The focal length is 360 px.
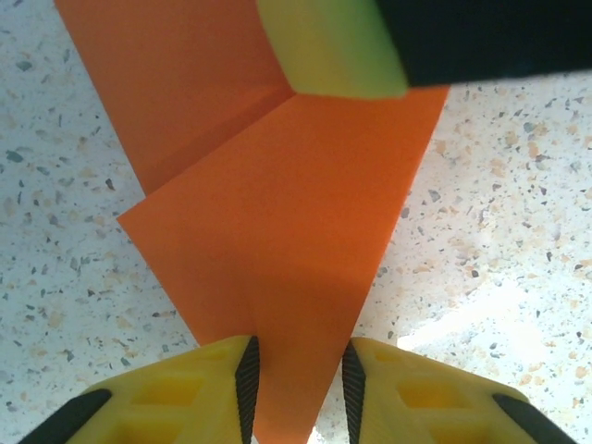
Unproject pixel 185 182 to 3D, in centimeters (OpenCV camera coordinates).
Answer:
(-2.8, -1.0, 9.2)

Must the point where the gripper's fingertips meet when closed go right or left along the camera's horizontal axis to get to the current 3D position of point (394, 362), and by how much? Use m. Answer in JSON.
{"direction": "right", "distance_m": 0.019}

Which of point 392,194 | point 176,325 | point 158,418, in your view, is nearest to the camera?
point 158,418

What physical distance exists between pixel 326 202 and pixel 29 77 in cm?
9.5

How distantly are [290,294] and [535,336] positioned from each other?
0.243 ft

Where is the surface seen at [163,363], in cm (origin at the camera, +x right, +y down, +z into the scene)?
(-2.7, 2.9, 7.3)

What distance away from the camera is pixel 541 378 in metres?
0.105

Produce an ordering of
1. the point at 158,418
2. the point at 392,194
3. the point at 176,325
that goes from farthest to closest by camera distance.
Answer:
the point at 176,325
the point at 392,194
the point at 158,418

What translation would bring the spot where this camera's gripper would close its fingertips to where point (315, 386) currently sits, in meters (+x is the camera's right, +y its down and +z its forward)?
(0.004, 0.010, 0.004)

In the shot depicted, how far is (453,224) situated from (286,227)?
5.0 cm

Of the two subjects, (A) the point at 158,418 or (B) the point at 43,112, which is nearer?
(A) the point at 158,418

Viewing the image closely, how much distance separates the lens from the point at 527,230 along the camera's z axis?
0.339ft

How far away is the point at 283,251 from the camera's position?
91mm

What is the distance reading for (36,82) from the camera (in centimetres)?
10.4

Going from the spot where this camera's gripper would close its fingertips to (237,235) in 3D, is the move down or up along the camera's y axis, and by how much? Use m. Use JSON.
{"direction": "up", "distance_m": 0.031}

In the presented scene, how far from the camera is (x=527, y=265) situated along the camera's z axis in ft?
0.341

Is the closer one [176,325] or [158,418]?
[158,418]

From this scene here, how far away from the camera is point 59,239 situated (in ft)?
0.348

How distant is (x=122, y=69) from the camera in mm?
98

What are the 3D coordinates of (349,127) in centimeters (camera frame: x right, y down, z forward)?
(1.3, -2.2, 8.5)

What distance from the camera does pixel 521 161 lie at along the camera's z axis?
0.103 meters

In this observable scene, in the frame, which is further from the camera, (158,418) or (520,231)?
(520,231)

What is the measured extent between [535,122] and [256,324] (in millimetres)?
97

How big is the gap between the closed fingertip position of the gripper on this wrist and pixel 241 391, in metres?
0.024

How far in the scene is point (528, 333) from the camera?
10.5cm

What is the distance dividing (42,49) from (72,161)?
0.109 feet
